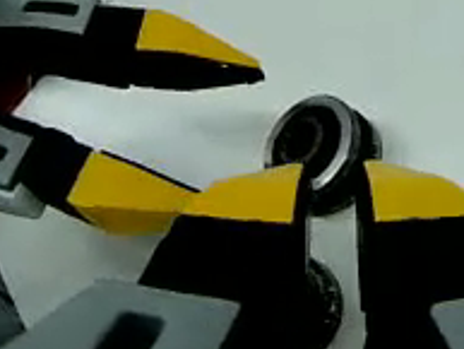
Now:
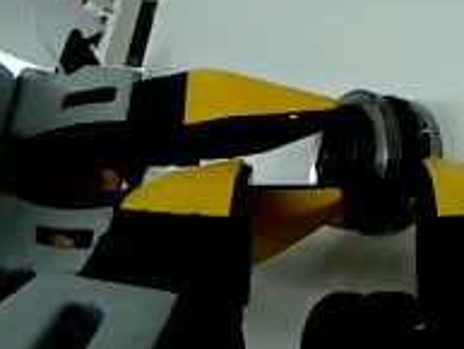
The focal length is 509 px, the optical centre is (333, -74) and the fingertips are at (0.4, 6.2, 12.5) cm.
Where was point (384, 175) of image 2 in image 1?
[338, 171]
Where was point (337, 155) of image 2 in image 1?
[300, 138]
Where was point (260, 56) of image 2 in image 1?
[199, 4]
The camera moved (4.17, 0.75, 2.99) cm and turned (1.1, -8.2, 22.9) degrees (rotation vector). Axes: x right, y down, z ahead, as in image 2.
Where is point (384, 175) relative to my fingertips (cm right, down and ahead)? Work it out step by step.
Match in image 1: (338, 171)
Lens distortion: noticeable, but triangulation still works here
With the camera's turn undone = (338, 171) rotated by (-1.1, 8.2, -22.9) degrees = (511, 153)
Disparity in x = 511 - 384 = 127 px
Pixels from centre = 511 - 333 = 178 px
Depth = (focal length · move right - pixels from centre · move ahead) / disparity = (509 · 4.17 - 178 · 2.99) / 127 = (2122.53 - 532.22) / 127 = 1590.31 / 127 = 12.5 cm
Right of the camera ≈ 1.4 cm
Down from the camera ≈ 6.7 cm
Offset = (right, down, depth) - fingertips = (1.4, 6.7, 12.5) - (0.4, 6.2, 12.5) = (1.0, 0.5, 0.0) cm
Between the fingers? yes
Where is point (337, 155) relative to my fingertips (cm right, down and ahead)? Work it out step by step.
Match in image 1: (300, 138)
Lens distortion: noticeable, but triangulation still works here
With the camera's turn undone = (300, 138) rotated by (-1.1, 8.2, -22.9) degrees = (460, 134)
Disparity in x = 460 - 337 = 123 px
Pixels from centre = 460 - 333 = 127 px
Depth = (focal length · move right - pixels from centre · move ahead) / disparity = (509 · 4.17 - 127 · 2.99) / 123 = (2122.53 - 379.73) / 123 = 1742.8 / 123 = 14.2 cm
Right of the camera ≈ 0.1 cm
Down from the camera ≈ 6.8 cm
Offset = (right, down, depth) - fingertips = (0.1, 6.8, 14.2) - (0.4, 6.2, 12.5) = (-0.3, 0.6, 1.7) cm
Between the fingers? no
